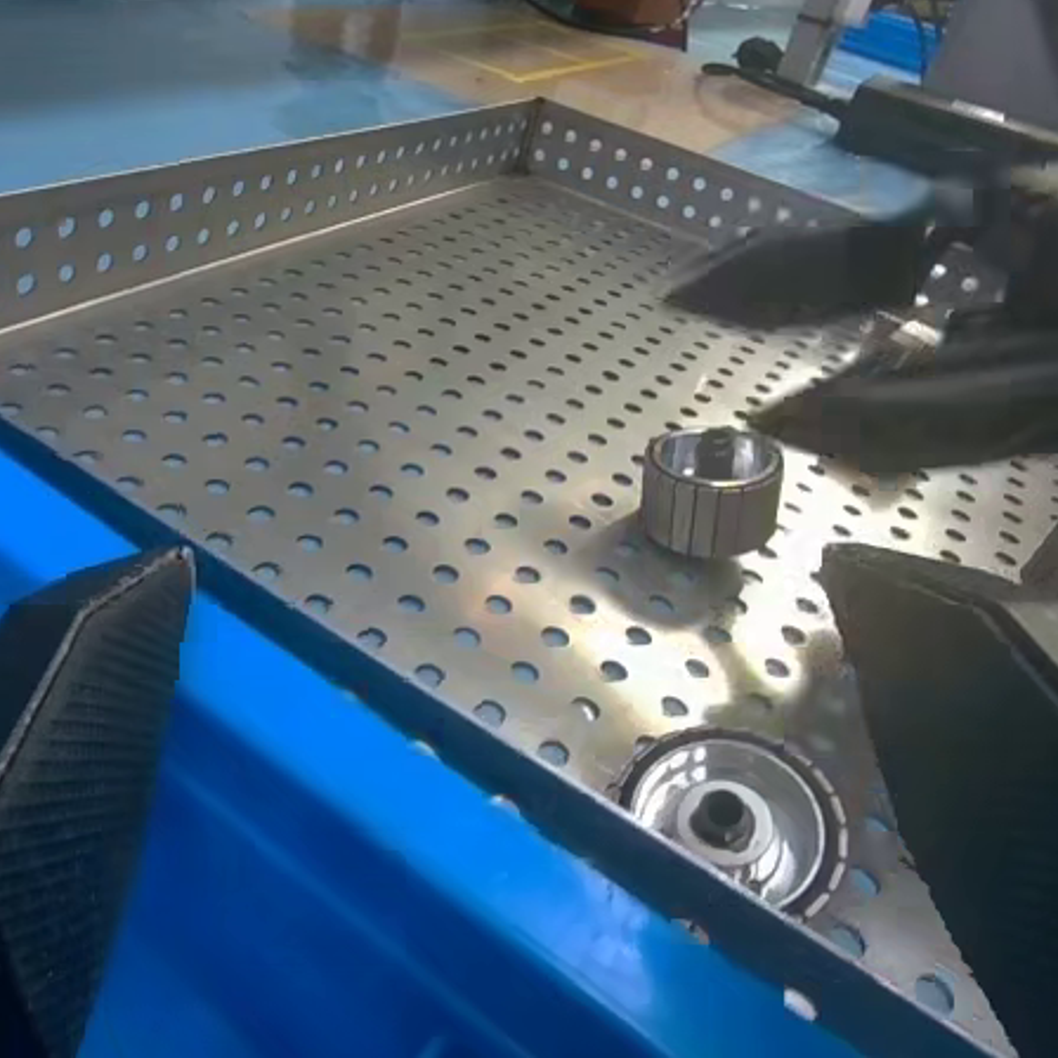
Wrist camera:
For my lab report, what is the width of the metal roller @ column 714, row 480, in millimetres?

It's about 34 mm across.

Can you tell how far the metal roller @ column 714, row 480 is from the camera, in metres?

Looks like 0.252 m.

